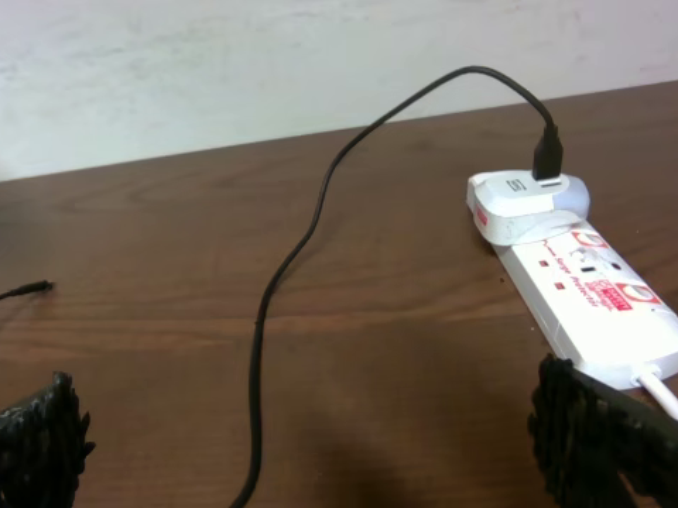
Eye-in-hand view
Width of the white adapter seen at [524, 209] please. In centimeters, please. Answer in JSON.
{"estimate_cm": 5.0}
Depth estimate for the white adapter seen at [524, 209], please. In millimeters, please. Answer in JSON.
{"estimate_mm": 301}
